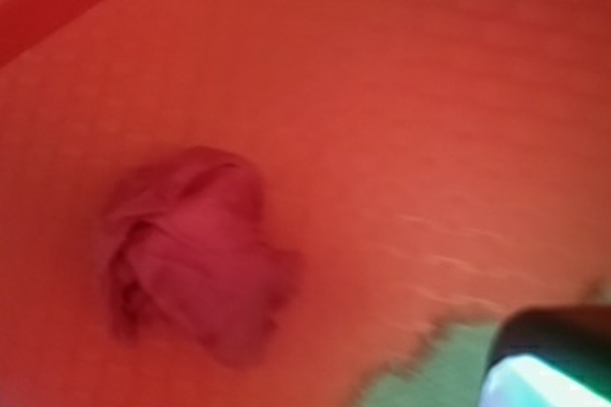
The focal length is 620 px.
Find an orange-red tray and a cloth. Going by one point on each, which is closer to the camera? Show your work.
Orange-red tray: at (523, 17), depth ~ 15.7 cm
Cloth: at (192, 263), depth ~ 11.8 cm
Comparison: 11.8 < 15.7
Closer: cloth
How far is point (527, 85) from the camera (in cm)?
15.5
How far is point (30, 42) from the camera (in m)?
0.158
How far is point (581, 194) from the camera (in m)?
0.151
